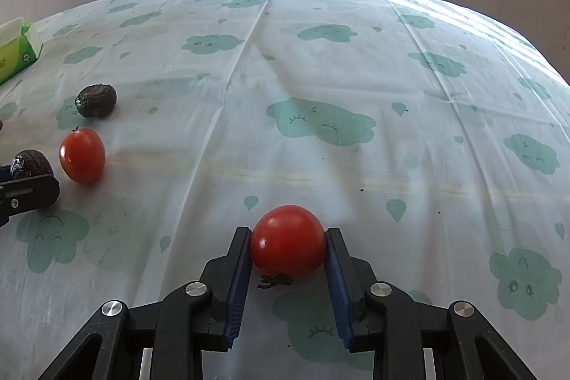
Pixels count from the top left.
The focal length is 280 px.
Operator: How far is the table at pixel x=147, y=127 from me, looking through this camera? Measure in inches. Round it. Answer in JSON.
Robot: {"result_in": 7}
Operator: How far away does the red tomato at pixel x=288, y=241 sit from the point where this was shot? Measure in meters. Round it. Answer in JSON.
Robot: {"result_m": 0.10}
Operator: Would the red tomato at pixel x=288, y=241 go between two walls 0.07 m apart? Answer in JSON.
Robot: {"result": true}
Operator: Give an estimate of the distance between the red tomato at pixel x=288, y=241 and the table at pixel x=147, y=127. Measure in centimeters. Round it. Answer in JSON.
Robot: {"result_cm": 14}
